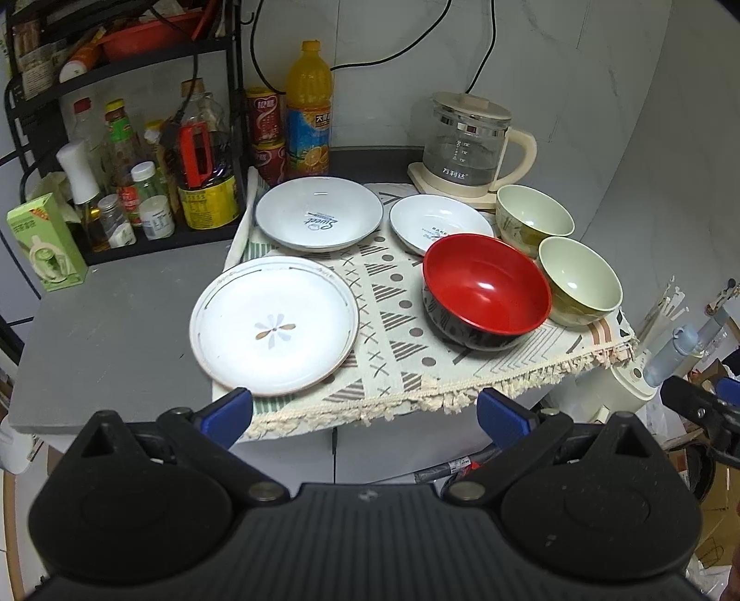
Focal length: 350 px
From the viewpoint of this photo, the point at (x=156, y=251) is 486 mm away.
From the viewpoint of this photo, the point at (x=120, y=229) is 445 mm away.
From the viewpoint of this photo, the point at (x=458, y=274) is 456 mm away.
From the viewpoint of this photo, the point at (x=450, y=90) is 603 mm away.
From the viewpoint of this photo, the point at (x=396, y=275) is 483 mm away.
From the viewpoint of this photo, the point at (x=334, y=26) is 454 mm away.
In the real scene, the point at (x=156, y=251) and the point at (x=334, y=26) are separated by 496 mm, point to point.
